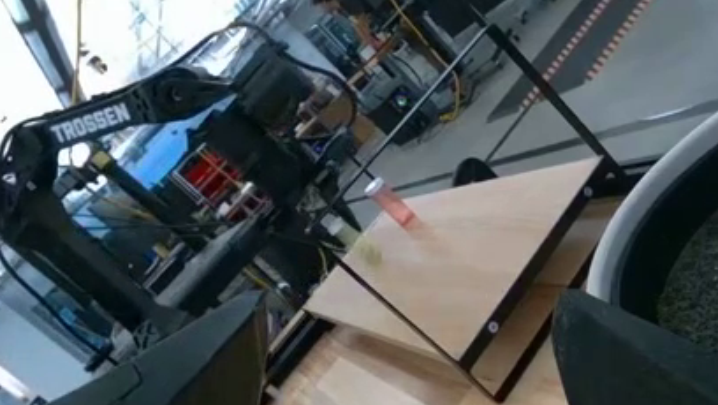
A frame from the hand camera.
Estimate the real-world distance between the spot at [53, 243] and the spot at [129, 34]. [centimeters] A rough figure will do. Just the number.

386

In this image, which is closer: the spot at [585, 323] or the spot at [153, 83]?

spot at [585, 323]

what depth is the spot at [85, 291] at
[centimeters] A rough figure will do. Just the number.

69

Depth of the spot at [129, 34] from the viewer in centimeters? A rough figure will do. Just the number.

409

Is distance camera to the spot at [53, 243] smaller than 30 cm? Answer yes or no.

no

